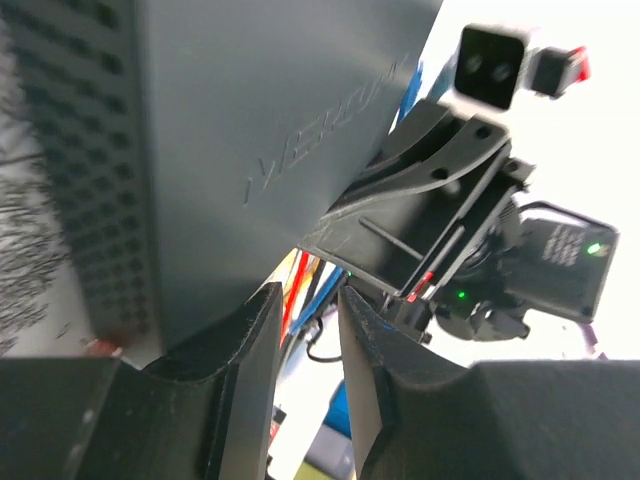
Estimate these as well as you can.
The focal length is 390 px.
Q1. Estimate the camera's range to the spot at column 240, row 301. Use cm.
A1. 12.7 cm

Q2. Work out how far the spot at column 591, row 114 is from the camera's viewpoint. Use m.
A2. 0.556 m

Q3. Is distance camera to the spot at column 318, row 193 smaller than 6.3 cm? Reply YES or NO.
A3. NO

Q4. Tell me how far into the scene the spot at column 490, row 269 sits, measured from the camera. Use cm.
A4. 28.5 cm

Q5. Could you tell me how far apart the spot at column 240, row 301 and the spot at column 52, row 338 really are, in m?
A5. 0.053 m

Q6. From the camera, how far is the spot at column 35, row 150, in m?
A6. 0.063 m

